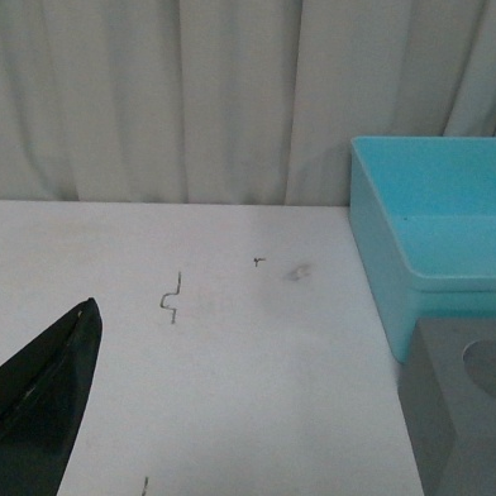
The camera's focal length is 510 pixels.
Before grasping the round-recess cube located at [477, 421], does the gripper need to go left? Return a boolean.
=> false
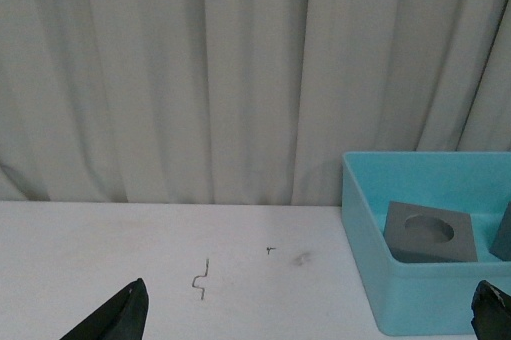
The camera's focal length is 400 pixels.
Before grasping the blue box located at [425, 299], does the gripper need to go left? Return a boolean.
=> false
